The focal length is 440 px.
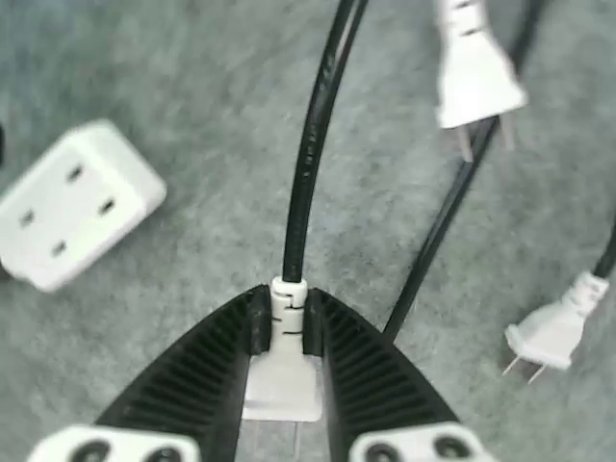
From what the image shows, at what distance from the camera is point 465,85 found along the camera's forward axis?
0.13 metres

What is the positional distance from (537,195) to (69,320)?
0.589ft

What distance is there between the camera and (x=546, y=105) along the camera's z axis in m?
0.15

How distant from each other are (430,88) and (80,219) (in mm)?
119

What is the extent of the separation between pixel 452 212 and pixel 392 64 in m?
0.06

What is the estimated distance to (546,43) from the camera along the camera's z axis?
14.2cm

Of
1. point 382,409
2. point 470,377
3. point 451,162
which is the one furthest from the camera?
point 470,377

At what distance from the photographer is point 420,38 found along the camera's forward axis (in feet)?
0.45

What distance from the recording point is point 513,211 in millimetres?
162

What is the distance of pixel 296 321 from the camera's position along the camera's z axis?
12.6 centimetres

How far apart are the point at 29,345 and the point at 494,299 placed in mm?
181

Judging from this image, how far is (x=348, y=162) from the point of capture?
150 mm

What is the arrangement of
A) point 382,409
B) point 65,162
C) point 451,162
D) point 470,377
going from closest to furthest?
point 382,409 → point 65,162 → point 451,162 → point 470,377

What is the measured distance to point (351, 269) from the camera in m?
0.16

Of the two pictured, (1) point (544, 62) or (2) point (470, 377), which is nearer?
(1) point (544, 62)

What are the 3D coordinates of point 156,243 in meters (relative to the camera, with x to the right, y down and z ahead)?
(-0.052, 0.006, 0.156)

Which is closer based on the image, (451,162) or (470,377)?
(451,162)

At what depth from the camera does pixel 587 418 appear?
198 mm

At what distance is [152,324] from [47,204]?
58mm

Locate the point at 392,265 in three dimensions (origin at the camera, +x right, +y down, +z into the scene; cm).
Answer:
(3.3, 1.5, 16.5)

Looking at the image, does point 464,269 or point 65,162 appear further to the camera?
point 464,269

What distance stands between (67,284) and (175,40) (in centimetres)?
9.4

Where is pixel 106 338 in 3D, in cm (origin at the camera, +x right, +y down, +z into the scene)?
(-7.6, 4.3, 16.9)
